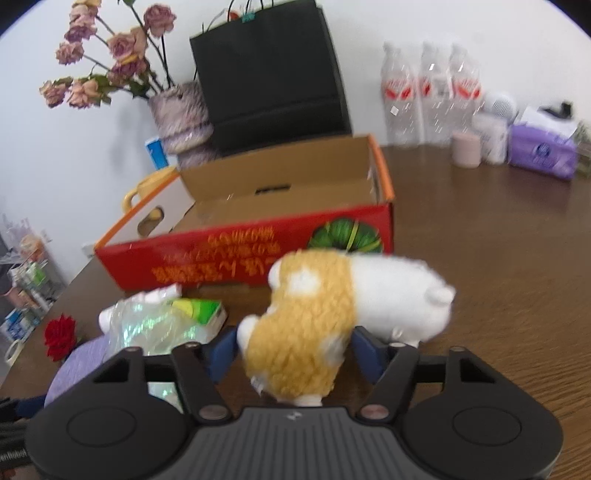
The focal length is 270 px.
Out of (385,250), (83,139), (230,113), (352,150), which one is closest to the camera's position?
(385,250)

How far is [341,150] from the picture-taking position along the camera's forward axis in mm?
365

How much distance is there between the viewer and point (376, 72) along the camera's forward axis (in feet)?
1.457

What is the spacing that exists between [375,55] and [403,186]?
0.321 m

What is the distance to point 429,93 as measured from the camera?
0.409m

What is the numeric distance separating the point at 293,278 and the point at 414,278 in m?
0.073

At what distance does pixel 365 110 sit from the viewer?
0.504m

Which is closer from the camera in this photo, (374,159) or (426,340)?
(426,340)

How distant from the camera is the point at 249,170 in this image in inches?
16.22

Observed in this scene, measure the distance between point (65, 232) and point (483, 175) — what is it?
158.5cm

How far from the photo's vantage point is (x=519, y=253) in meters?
0.201

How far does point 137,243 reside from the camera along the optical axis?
0.790 ft

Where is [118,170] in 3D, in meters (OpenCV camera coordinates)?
(-0.585, -0.318, 0.726)

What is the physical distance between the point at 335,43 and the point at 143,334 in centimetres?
59.2

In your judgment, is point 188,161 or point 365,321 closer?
point 365,321

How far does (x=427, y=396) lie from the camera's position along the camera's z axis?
12.7 cm

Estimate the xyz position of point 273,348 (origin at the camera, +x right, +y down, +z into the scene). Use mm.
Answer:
(-12, 41, 134)

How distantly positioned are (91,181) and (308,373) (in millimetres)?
1069

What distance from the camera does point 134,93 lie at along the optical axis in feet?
1.395

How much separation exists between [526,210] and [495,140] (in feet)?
0.596

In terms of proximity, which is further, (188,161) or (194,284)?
(188,161)

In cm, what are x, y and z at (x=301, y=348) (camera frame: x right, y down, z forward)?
(0.3, 4.1, 13.3)

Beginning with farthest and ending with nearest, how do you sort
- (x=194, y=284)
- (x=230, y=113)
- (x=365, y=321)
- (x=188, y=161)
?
1. (x=188, y=161)
2. (x=230, y=113)
3. (x=194, y=284)
4. (x=365, y=321)
